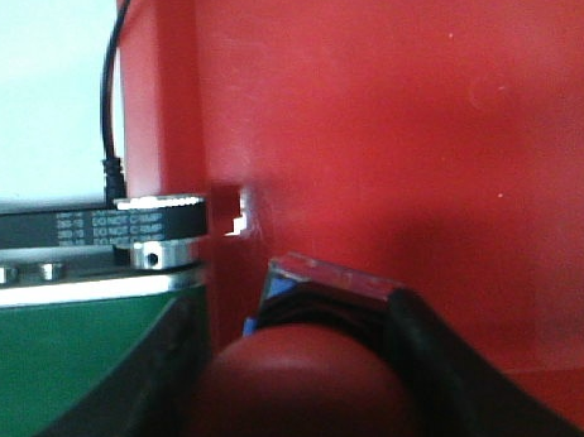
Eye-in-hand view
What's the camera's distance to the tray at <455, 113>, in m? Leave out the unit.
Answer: 0.25
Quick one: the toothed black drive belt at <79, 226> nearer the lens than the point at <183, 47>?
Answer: yes
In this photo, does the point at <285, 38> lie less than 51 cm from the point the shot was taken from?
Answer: yes
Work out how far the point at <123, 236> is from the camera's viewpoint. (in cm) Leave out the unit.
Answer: 18
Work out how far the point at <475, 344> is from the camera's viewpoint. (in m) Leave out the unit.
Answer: 0.25
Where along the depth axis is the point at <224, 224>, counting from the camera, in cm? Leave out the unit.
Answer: 25
